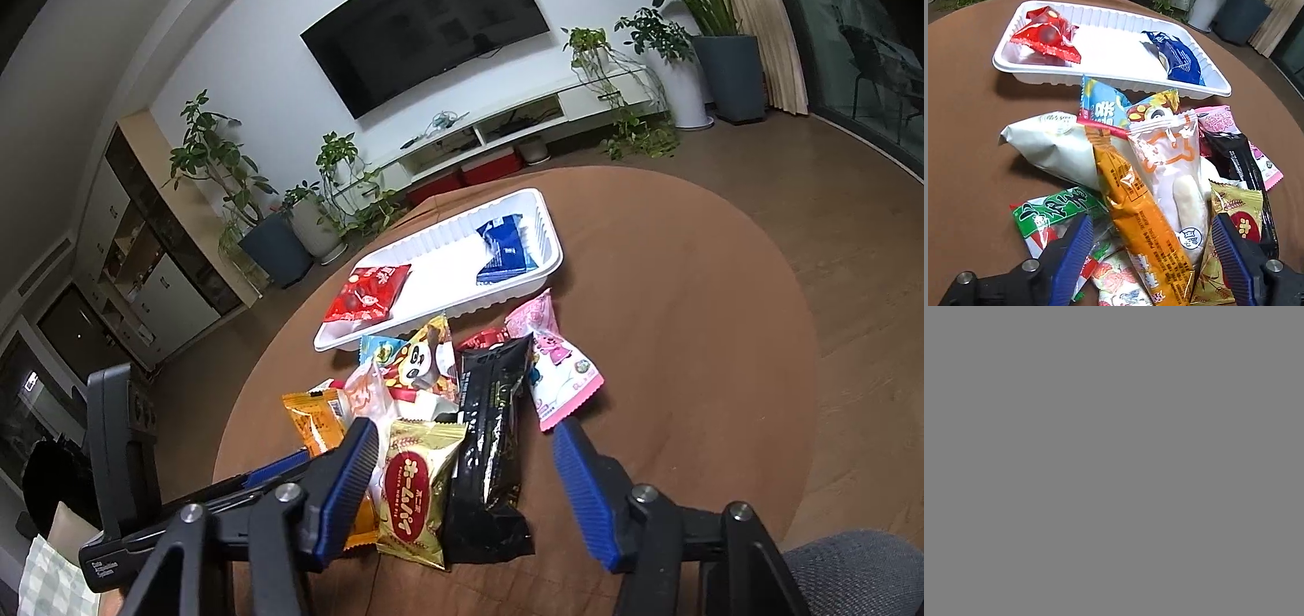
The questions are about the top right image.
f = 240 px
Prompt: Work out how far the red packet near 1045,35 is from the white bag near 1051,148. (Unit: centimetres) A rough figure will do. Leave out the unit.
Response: 16

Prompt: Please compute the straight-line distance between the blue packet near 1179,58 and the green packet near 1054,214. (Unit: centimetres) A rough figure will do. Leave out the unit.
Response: 26

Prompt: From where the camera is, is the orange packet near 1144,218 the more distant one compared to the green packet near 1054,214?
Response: No.

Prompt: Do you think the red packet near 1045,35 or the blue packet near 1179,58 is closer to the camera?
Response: red packet

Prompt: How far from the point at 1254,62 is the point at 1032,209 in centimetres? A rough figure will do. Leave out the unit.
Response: 263

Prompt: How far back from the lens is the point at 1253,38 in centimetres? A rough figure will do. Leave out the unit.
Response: 229

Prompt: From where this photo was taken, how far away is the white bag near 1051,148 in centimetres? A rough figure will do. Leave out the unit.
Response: 16

